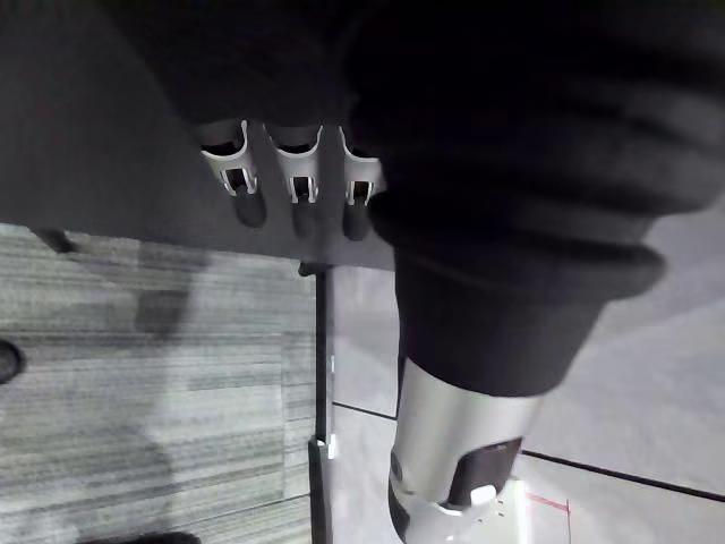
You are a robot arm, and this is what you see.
Camera-to-spot at pixel <334, 50> range?
6.7 cm

the depth at the spot at pixel <521, 511>?
35.0 cm

Estimate the camera's range to the spot at pixel <186, 108>.
8.7 cm

